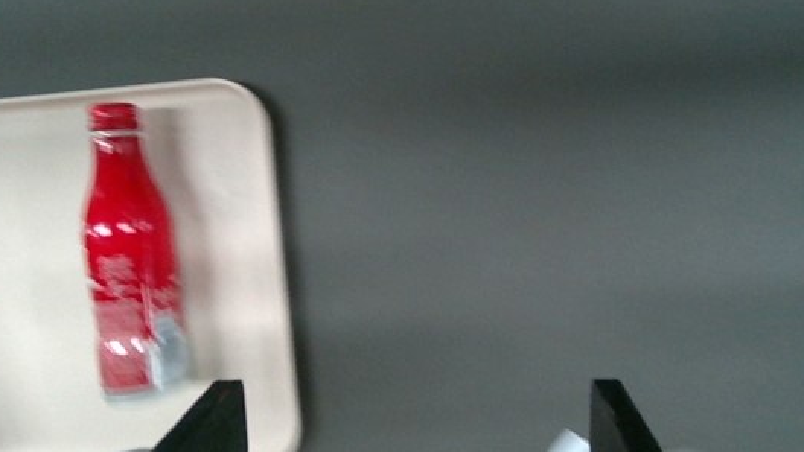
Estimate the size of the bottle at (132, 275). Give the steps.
Physical size ≈ 18.0 cm
Edges: (112, 104), (147, 392)
Size in the image = sqrt((147 - 112)^2 + (392 - 104)^2) = 290 px
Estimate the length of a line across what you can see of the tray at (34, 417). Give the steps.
Physical size ≈ 25.2 cm
Edges: (119, 89), (127, 449)
Size in the image = sqrt((127 - 119)^2 + (449 - 89)^2) = 360 px
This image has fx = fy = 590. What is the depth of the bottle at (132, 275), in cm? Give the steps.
Depth = focal length * physical size / size in the image = 590 * 18.0 / 290 = 36.6 cm
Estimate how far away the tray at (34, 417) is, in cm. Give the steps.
Depth = focal length * physical size / size in the image = 590 * 25.2 / 360 = 41.3 cm
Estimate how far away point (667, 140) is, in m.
0.370
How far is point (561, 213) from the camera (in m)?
0.380
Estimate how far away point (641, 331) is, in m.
0.381
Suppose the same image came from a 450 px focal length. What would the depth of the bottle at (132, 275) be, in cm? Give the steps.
Depth = focal length * physical size / size in the image = 450 * 18.0 / 290 = 27.9 cm
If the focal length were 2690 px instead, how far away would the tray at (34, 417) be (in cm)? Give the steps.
Depth = focal length * physical size / size in the image = 2690 * 25.2 / 360 = 188.3 cm
